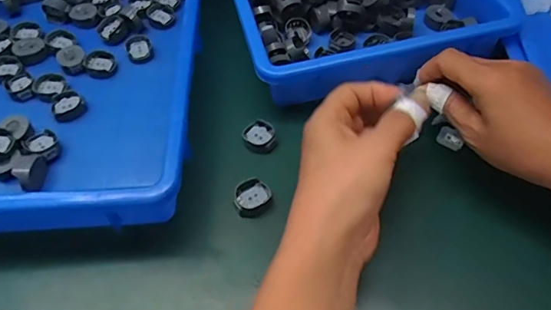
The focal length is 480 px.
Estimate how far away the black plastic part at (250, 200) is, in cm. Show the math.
Endpoints: (253, 177), (252, 218)
Physical span ≈ 3.1 cm
Span in the image = √((253 − 252)² + (218 − 177)²) = 41 px
Depth = focal length × physical span / span in the image = 480 × 3.1 / 41 = 36.3 cm
